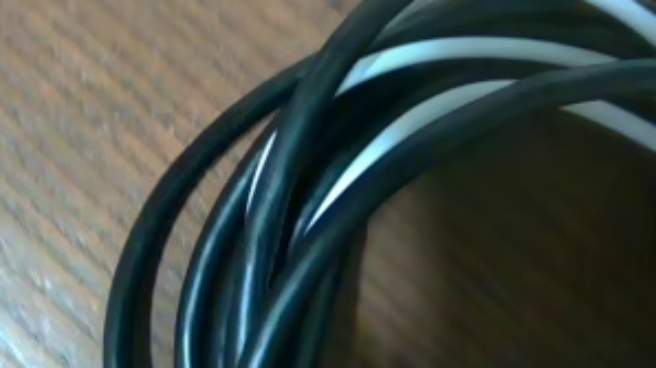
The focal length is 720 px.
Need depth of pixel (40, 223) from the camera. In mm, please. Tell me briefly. 103 mm or so.
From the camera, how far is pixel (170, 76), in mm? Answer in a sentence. Pixel (170, 76) sits about 112 mm away.
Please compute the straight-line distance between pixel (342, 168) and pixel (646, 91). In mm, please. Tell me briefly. Just about 41 mm.
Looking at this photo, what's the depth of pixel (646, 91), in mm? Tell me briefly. Looks like 101 mm.
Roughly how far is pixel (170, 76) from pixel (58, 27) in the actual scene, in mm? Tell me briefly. Around 19 mm, point to point.
